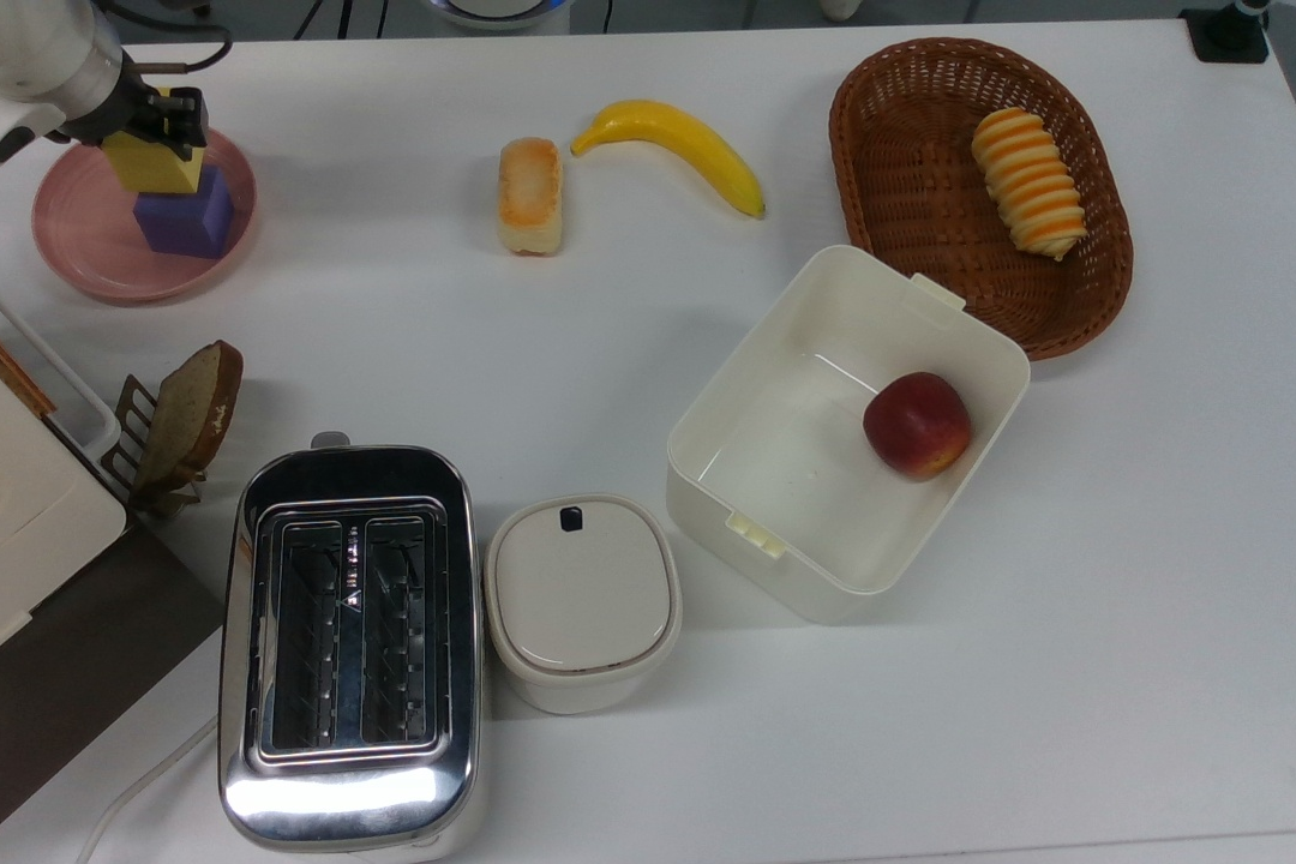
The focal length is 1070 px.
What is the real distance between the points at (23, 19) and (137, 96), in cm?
16.8
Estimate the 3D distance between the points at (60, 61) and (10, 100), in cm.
5.0
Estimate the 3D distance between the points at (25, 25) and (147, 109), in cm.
18.1
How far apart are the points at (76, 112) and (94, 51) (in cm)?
4.9
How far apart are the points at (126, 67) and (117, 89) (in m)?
0.025
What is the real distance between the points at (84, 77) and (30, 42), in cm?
6.4
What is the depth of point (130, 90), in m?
0.748
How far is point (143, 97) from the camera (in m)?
0.769
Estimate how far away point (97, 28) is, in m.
0.672
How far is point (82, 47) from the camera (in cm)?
65.7
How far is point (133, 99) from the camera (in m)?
0.755
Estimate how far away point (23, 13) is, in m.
0.590
